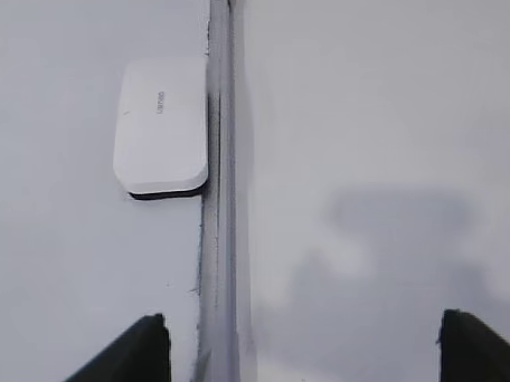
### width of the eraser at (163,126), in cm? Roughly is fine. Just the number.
6

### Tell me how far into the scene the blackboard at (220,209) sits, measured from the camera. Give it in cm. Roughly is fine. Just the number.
37

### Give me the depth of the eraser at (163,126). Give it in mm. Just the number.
377

